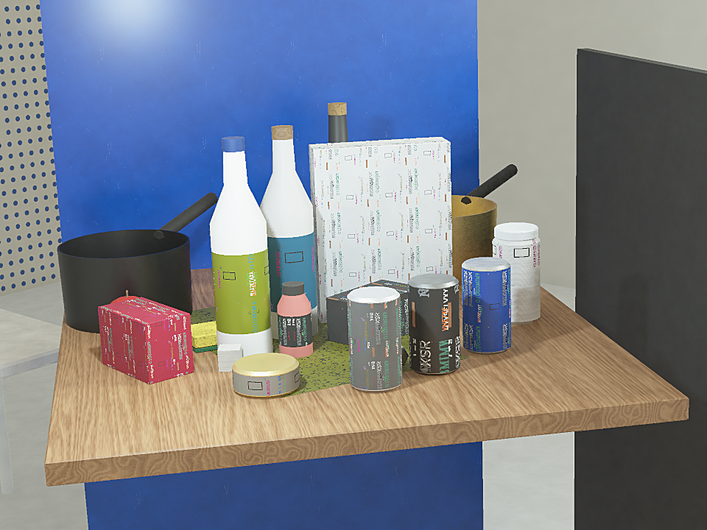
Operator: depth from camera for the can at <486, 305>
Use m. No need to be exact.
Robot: 1.7 meters
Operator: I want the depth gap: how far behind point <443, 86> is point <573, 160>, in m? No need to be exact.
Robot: 2.3 meters
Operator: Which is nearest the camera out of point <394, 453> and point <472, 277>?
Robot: point <472, 277>
